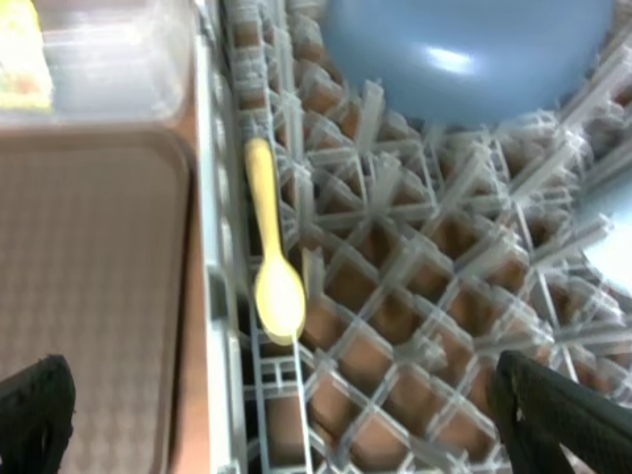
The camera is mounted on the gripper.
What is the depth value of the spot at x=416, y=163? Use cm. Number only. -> 34.2
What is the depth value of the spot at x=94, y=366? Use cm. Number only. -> 29.7
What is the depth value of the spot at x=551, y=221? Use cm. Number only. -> 32.9
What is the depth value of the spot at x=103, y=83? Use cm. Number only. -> 32.2
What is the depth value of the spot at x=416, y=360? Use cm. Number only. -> 30.3
